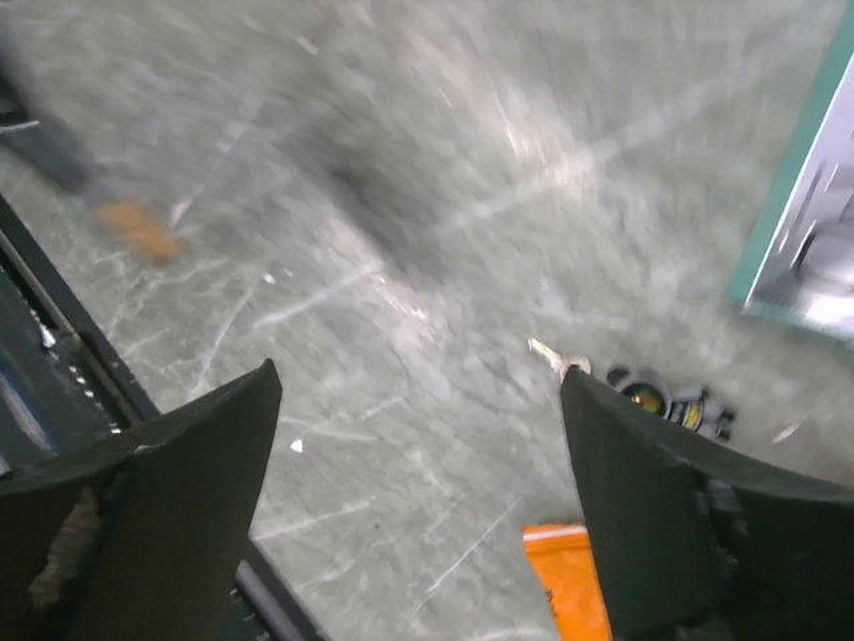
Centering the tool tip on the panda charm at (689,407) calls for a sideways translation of 12.5 cm to the right.
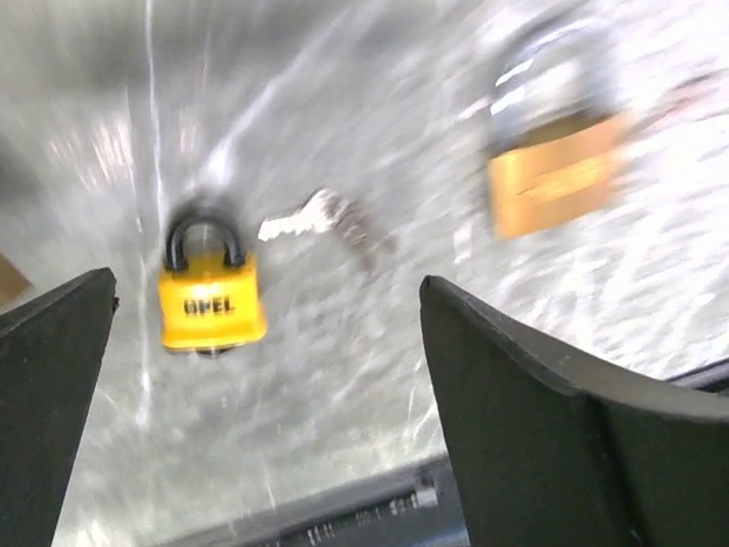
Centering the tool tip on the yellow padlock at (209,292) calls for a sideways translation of 3.0 cm to the left.
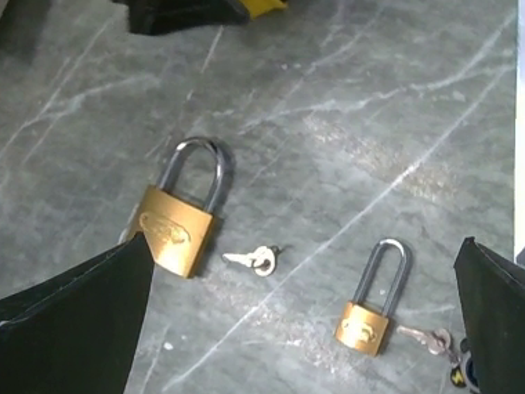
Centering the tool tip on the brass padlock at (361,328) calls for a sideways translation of 3.0 cm to the right.
